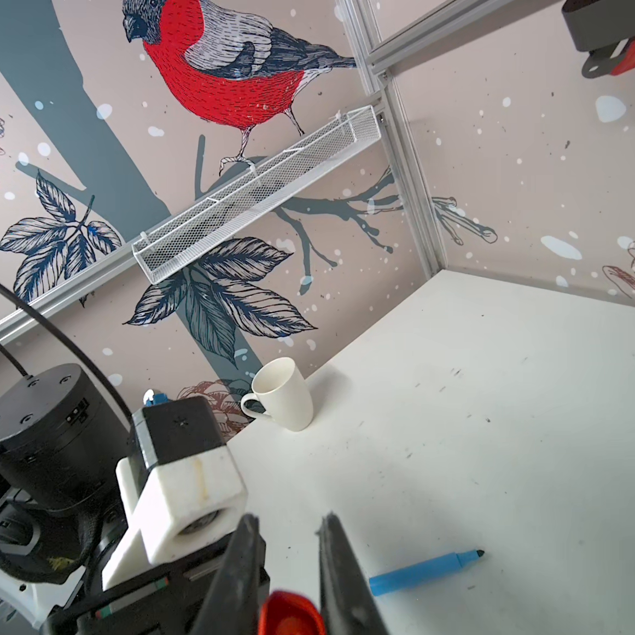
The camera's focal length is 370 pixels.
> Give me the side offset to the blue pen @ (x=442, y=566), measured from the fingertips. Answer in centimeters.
right by 15.3
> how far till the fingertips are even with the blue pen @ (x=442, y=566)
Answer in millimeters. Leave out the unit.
169
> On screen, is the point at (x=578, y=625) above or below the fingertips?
below
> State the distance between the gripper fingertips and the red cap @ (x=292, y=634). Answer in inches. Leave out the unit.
1.2
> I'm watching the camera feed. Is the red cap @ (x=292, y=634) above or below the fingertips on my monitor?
below
